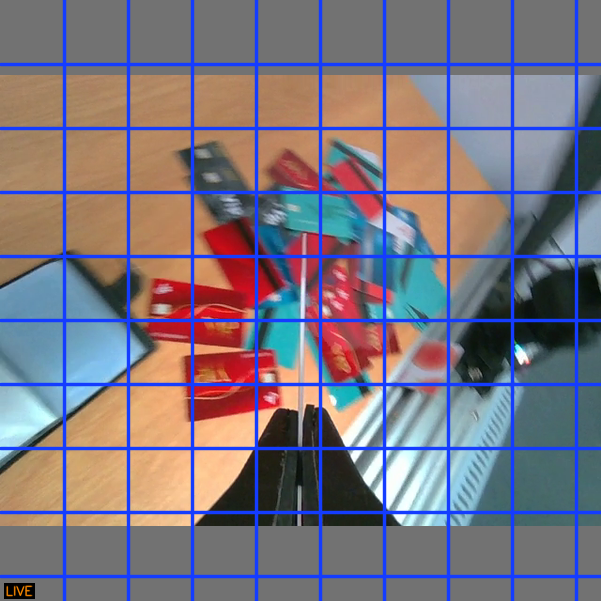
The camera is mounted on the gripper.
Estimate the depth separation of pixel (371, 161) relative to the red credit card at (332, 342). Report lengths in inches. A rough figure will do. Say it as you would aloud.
five inches
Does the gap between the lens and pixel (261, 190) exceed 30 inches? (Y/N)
N
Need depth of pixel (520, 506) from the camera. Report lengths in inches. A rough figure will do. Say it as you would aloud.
seventeen inches
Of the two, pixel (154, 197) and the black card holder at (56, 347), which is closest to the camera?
the black card holder at (56, 347)
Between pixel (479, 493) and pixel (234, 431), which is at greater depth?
pixel (479, 493)
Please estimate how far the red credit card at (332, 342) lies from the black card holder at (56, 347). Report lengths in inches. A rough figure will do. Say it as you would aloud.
nine inches
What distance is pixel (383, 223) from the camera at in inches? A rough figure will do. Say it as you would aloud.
nineteen inches
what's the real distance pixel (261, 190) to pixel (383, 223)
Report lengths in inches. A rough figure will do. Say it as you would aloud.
seven inches
